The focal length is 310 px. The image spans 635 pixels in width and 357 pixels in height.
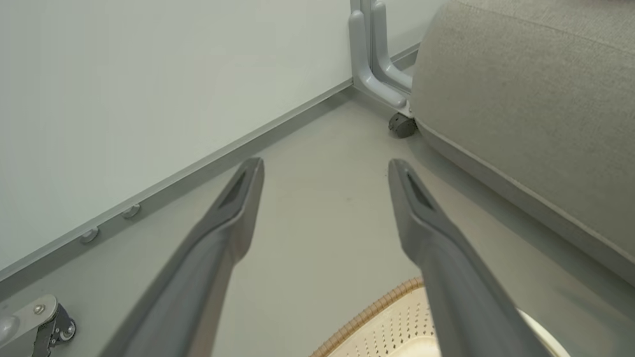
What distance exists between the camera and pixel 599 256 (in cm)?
41.1

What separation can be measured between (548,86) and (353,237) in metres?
0.35

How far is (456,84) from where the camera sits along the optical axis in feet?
1.46

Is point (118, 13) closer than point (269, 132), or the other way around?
point (118, 13)

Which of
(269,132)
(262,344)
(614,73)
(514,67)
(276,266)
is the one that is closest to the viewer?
(614,73)

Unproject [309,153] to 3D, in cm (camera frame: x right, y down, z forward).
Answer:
(-1.6, -5.5, 68.3)

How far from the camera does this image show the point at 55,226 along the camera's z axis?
0.51 meters

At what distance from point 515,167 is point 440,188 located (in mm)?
164

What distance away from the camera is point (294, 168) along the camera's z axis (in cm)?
66.0

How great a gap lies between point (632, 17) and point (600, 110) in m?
0.10

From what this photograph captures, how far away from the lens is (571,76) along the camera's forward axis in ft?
1.06

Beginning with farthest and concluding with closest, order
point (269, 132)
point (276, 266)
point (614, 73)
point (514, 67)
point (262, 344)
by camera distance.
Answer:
point (269, 132)
point (276, 266)
point (262, 344)
point (514, 67)
point (614, 73)

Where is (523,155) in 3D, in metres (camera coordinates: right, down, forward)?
(0.276, -0.030, 0.411)

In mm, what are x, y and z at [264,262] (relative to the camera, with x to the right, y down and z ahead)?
(-87, 140, 534)

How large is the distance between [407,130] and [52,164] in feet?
2.05

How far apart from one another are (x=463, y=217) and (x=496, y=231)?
53 millimetres

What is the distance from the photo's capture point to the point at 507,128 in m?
0.41

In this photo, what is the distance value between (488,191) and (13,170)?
0.75m

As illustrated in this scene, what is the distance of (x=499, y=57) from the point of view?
37.3cm

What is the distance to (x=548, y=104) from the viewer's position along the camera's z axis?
0.35 meters

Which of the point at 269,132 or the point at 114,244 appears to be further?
the point at 269,132

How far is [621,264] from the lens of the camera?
15.12 inches

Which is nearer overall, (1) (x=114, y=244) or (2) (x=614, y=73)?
(2) (x=614, y=73)
